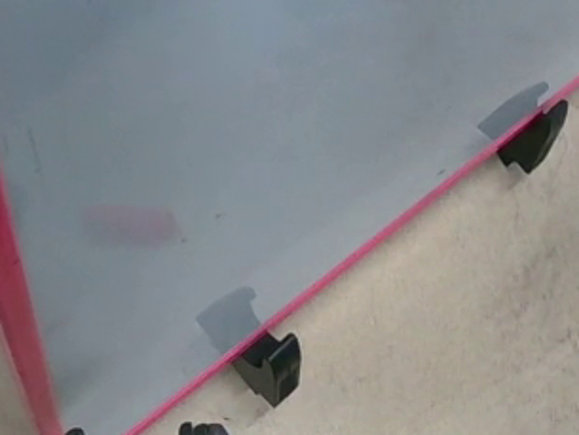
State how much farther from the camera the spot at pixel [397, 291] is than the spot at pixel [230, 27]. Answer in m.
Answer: about 0.223 m
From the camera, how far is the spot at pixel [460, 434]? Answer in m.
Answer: about 0.331 m
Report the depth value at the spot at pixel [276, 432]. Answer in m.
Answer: about 0.292 m
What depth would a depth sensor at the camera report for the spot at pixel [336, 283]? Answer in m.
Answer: about 0.312 m
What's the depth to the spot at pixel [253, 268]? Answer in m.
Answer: about 0.205 m
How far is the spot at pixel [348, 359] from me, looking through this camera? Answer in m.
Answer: about 0.311 m
